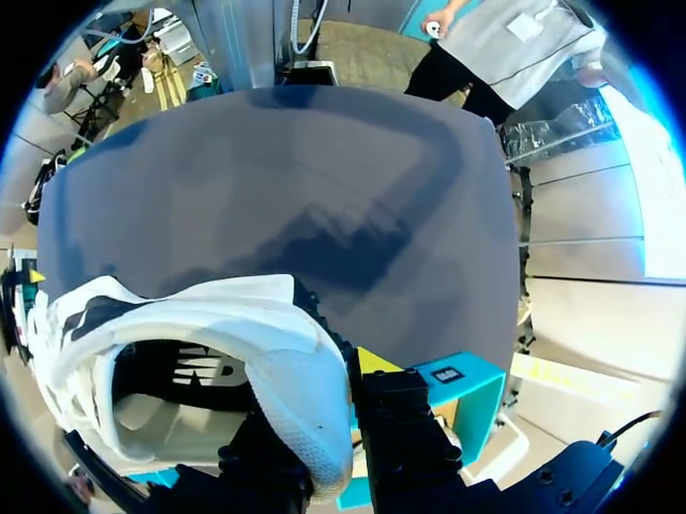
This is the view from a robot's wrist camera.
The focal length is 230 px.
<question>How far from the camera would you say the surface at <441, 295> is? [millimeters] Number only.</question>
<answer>449</answer>
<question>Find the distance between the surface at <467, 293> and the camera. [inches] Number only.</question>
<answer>18.3</answer>
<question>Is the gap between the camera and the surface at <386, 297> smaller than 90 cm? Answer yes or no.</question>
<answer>yes</answer>
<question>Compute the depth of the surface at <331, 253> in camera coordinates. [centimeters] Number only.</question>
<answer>40.6</answer>
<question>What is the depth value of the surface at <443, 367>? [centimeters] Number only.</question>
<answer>40.9</answer>
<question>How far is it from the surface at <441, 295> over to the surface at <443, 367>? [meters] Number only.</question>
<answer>0.159</answer>
